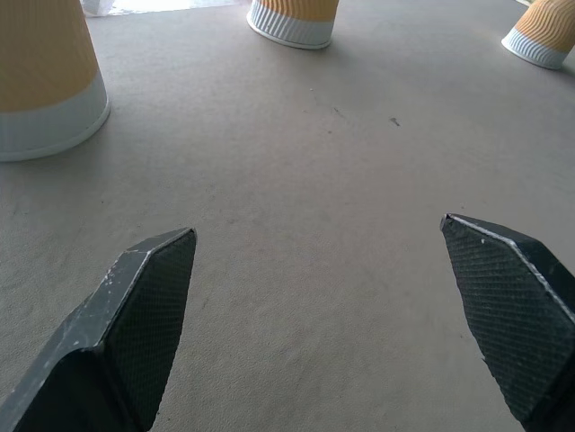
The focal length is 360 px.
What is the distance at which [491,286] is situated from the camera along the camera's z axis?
0.078 metres

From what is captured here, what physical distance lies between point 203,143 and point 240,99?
4.8 centimetres

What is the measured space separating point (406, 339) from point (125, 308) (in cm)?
10.7

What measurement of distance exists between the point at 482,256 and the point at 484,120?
0.753ft

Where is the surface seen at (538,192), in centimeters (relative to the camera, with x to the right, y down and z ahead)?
(15.8, -1.6, 22.0)

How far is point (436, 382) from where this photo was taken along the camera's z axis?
125 millimetres

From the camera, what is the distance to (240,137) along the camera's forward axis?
187mm

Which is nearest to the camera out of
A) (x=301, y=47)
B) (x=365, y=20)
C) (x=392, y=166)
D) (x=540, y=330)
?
(x=540, y=330)

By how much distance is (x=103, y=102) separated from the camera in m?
0.172

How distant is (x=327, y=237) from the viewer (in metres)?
0.158

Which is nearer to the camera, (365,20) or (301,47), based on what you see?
(301,47)

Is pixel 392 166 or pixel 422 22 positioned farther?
pixel 422 22

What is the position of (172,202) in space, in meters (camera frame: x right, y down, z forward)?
(-0.049, -0.007, 0.150)

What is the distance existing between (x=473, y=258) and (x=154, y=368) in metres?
0.077

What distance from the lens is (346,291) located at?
14.2 centimetres

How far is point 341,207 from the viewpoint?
17.1 cm

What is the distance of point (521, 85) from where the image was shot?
1.109ft

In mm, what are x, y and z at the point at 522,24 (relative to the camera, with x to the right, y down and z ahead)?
(255, -209, 377)

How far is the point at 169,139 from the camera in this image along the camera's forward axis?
174 mm

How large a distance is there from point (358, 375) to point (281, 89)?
175mm

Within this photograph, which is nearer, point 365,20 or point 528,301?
point 528,301

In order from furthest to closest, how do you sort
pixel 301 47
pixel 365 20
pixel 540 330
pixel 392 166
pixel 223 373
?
1. pixel 365 20
2. pixel 301 47
3. pixel 392 166
4. pixel 223 373
5. pixel 540 330

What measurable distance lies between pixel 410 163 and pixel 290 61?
0.117 m
